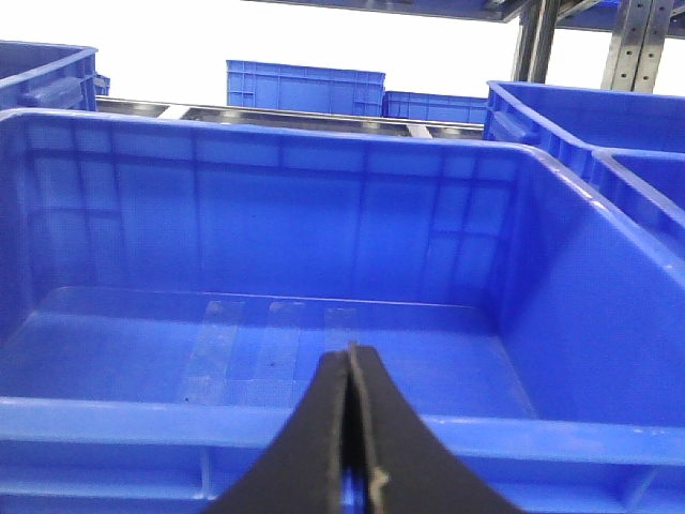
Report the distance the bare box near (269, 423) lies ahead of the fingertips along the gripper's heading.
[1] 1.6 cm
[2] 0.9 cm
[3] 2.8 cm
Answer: [3]
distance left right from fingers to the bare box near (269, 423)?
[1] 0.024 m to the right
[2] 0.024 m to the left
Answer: [2]
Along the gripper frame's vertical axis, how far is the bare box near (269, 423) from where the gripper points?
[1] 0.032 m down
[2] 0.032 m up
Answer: [1]
